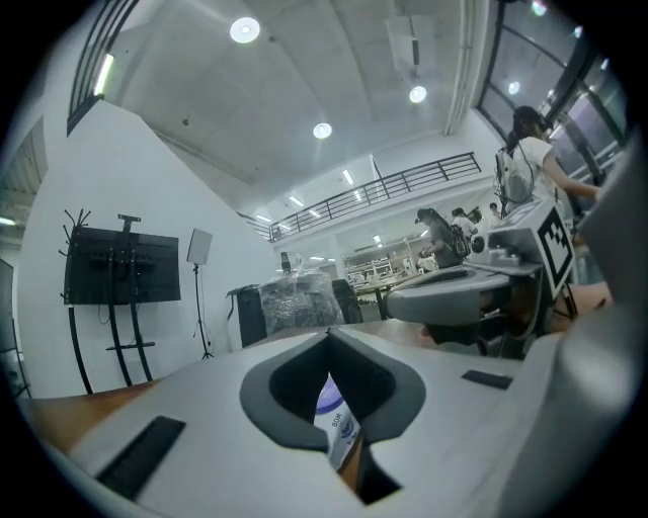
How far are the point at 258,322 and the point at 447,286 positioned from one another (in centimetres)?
181.3

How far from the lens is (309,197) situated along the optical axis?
6.812 meters

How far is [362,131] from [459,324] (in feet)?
19.233

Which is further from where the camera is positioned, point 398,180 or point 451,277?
point 398,180

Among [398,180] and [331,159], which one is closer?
[398,180]

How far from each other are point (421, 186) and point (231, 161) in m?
6.230

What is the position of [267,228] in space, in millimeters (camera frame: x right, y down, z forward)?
(-2228, -1105, 5536)

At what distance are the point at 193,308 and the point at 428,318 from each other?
2.274 metres

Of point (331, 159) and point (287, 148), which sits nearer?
point (287, 148)

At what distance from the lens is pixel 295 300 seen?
1.151 metres

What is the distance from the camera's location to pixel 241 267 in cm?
243.8

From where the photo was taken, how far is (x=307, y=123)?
370.5 centimetres

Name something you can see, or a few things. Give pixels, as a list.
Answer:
- pack (333, 419)

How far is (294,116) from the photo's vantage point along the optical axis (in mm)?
3418

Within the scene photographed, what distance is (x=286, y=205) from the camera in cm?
694.5

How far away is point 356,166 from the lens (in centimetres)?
538.2

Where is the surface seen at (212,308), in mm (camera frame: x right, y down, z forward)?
(-1492, 664, 1673)

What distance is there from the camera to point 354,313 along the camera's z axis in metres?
2.010
